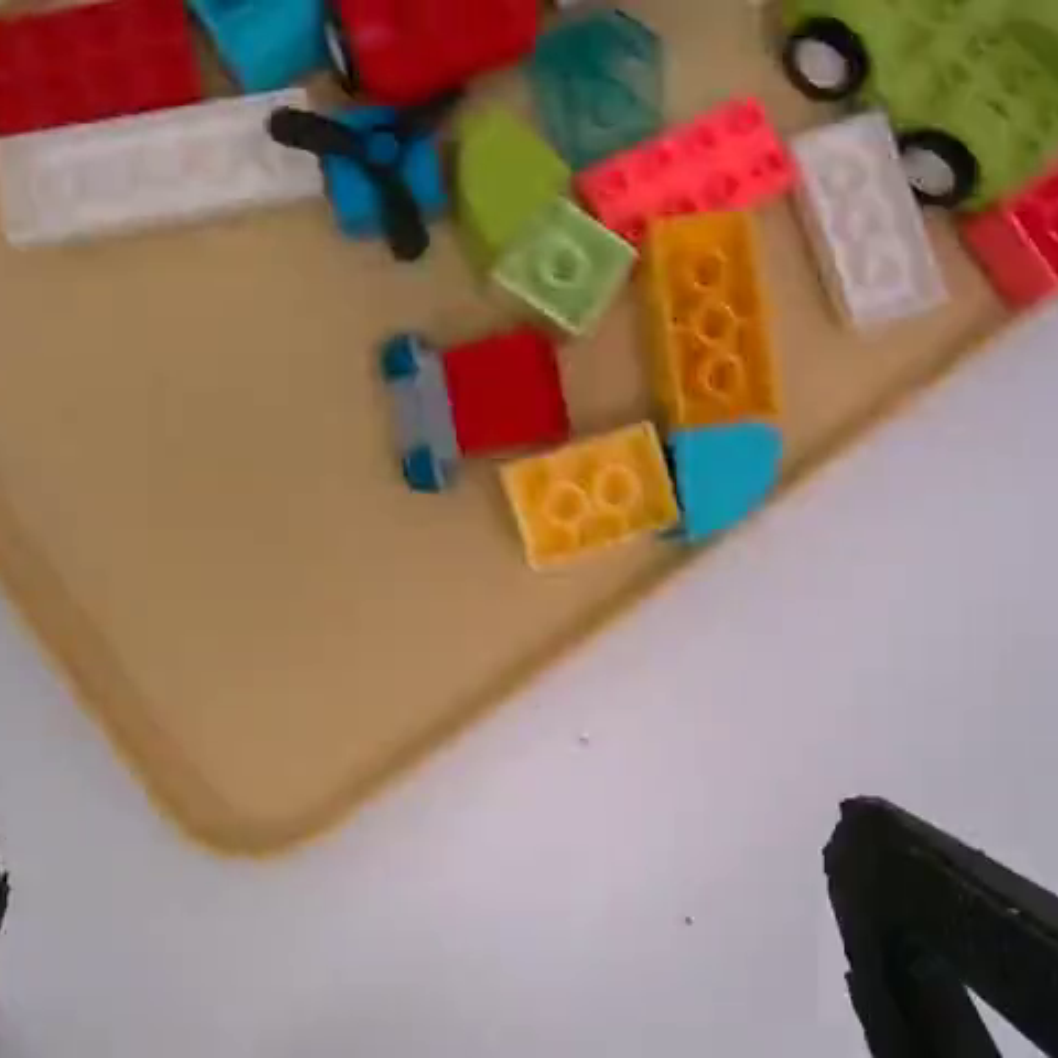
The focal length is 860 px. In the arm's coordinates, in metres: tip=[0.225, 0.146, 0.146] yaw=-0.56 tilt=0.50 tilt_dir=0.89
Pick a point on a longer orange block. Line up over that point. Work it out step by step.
Longer orange block: at (710, 320)
Where the gripper would land: (380, 668)
Error right in the picture ≈ 0.102 m
Error up in the picture ≈ 0.109 m
Picture right, in the arm's axes = (cos(yaw), sin(yaw)) = (cos(-0.56), sin(-0.56)) = (0.847, -0.531)
Picture up, in the arm's axes = (-sin(yaw), cos(yaw)) = (0.531, 0.847)
Move = error right × picture right + error up × picture up = 0.102 × (0.847, -0.531) + 0.109 × (0.531, 0.847) = (0.144, 0.038) m
New position = tip + move = (0.225, 0.146) + (0.144, 0.038) = (0.369, 0.184) m
Length of the move = √(0.144² + 0.038²) = 0.149 m
Lined up before moving (within 0.02 m)? 0.149 ≥ 0.02, so no
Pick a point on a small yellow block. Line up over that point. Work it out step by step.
Small yellow block: at (587, 499)
Where the gripper would land: (380, 668)
Error right in the picture ≈ 0.062 m
Error up in the picture ≈ 0.053 m
Picture right, in the arm's axes = (cos(yaw), sin(yaw)) = (cos(-0.56), sin(-0.56)) = (0.847, -0.531)
Picture up, in the arm's axes = (-sin(yaw), cos(yaw)) = (0.531, 0.847)
Move = error right × picture right + error up × picture up = 0.062 × (0.847, -0.531) + 0.053 × (0.531, 0.847) = (0.081, 0.012) m
New position = tip + move = (0.225, 0.146) + (0.081, 0.012) = (0.306, 0.158) m
Length of the move = √(0.081² + 0.012²) = 0.082 m
Lined up before moving (within 0.02 m)? 0.082 ≥ 0.02, so no
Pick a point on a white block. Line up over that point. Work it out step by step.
White block: at (869, 221)
Where the gripper would land: (380, 668)
Error right in the picture ≈ 0.158 m
Error up in the picture ≈ 0.144 m
Picture right, in the arm's axes = (cos(yaw), sin(yaw)) = (cos(-0.56), sin(-0.56)) = (0.847, -0.531)
Picture up, in the arm's axes = (-sin(yaw), cos(yaw)) = (0.531, 0.847)
Move = error right × picture right + error up × picture up = 0.158 × (0.847, -0.531) + 0.144 × (0.531, 0.847) = (0.210, 0.038) m
New position = tip + move = (0.225, 0.146) + (0.210, 0.038) = (0.435, 0.184) m
Length of the move = √(0.210² + 0.038²) = 0.213 m
Lined up before moving (within 0.02 m)? 0.213 ≥ 0.02, so no
